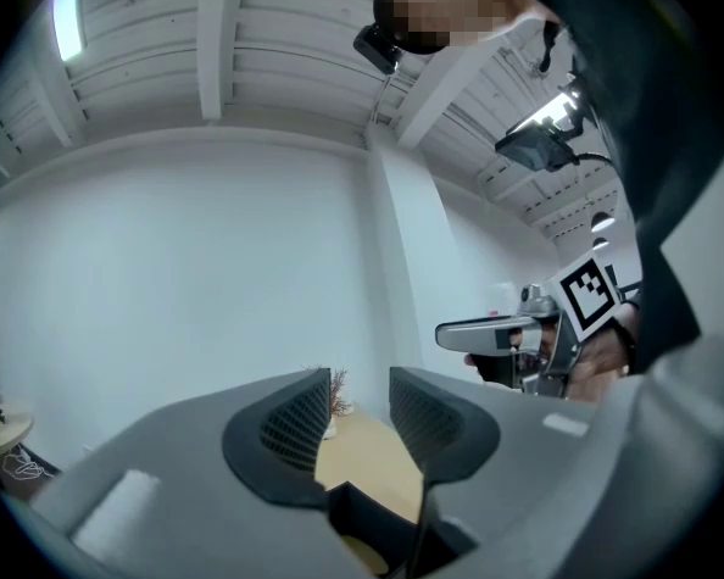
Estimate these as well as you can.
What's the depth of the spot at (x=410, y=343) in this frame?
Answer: Depth: 100.6 centimetres.
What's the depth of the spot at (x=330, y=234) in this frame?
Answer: Depth: 114.6 centimetres.
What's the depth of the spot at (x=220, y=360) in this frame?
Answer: Depth: 74.8 centimetres.
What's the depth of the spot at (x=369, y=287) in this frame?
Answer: Depth: 117.5 centimetres.
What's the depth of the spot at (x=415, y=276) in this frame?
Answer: Depth: 102.7 centimetres.
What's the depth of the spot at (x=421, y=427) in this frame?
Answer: Depth: 8.4 centimetres.
